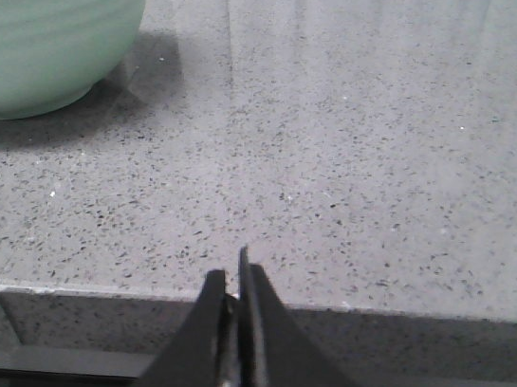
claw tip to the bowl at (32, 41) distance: 7.1 inches
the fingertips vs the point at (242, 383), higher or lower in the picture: higher
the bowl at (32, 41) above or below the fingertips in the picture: above
